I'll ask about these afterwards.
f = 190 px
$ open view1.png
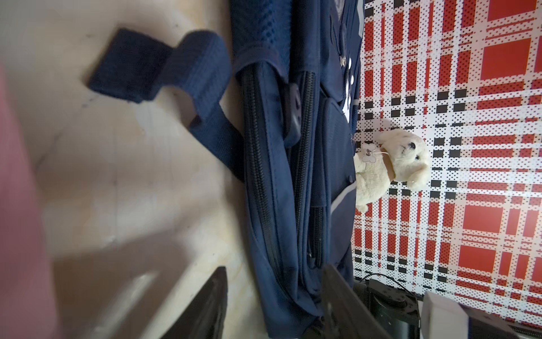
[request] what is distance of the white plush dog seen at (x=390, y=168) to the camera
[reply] The white plush dog seen at (x=390, y=168) has a depth from the camera of 49 centimetres.
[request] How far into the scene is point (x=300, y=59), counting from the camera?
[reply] From where the picture was taken, point (x=300, y=59) is about 12 centimetres away.
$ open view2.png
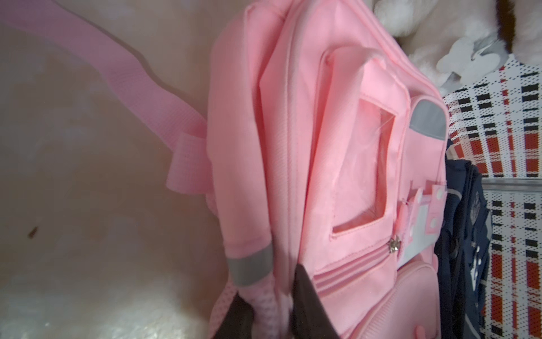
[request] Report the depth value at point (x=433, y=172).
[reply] The camera sees point (x=433, y=172) at a depth of 24 centimetres.
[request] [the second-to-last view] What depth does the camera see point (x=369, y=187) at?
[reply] The distance between the lens and point (x=369, y=187) is 51 centimetres.
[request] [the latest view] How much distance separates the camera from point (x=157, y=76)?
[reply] Looking through the camera, point (x=157, y=76) is about 11 centimetres away.
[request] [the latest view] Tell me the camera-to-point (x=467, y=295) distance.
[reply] Point (x=467, y=295) has a depth from the camera of 35 centimetres.
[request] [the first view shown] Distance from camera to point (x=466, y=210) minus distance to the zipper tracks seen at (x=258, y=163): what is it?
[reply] Depth-wise, point (x=466, y=210) exceeds the zipper tracks seen at (x=258, y=163) by 41 centimetres.
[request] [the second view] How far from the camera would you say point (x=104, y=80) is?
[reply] The camera sees point (x=104, y=80) at a depth of 10 centimetres.
